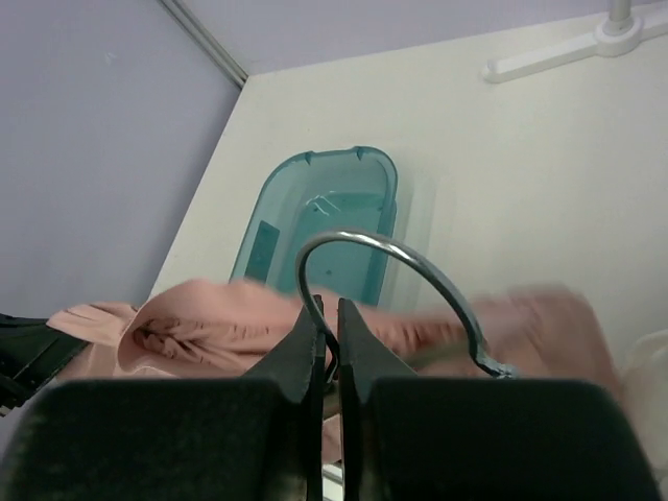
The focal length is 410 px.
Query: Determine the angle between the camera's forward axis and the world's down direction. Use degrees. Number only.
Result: 38
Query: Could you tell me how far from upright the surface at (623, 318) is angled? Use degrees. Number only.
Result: 90
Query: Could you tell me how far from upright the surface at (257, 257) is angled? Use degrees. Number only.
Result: 12
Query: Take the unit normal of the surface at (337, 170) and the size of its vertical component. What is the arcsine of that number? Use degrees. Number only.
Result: 18
